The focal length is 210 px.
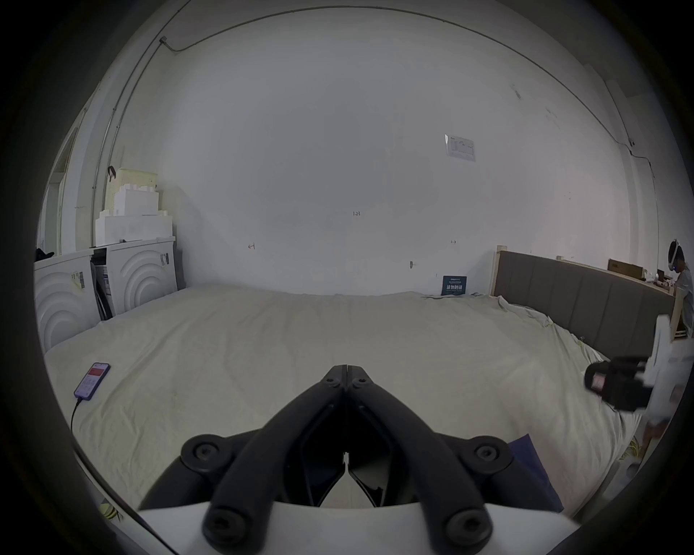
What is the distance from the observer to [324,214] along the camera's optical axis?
3.748ft

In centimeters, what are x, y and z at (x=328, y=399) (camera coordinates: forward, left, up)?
(7.6, 0.8, -5.1)

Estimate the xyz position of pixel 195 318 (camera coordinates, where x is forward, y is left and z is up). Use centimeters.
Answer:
(66.2, 60.7, -16.1)

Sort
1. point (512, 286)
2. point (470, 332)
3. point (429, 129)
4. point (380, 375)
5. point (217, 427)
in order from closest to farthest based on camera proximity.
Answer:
point (217, 427) < point (380, 375) < point (470, 332) < point (512, 286) < point (429, 129)

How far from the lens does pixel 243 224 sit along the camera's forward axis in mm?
1156

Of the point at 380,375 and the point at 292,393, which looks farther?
the point at 380,375

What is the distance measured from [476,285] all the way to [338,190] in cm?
108.7

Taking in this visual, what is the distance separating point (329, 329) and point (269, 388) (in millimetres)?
335

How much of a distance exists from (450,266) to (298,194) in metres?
1.032

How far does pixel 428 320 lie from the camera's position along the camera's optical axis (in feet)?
2.573

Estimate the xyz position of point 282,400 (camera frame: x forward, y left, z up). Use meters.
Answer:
(0.364, 0.136, -0.255)

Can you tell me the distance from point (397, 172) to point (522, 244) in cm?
107.4

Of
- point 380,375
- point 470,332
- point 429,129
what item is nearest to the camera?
point 380,375

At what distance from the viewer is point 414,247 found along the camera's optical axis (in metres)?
1.175

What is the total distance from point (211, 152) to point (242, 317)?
1.202m

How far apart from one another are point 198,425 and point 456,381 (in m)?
0.576

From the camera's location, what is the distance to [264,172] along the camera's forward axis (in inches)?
42.82

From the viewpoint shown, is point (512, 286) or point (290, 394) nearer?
point (290, 394)

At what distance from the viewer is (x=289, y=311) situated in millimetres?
848

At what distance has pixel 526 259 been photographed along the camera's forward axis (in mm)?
822

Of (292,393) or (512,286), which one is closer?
(292,393)

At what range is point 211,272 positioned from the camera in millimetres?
1223

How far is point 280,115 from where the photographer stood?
39.26 inches
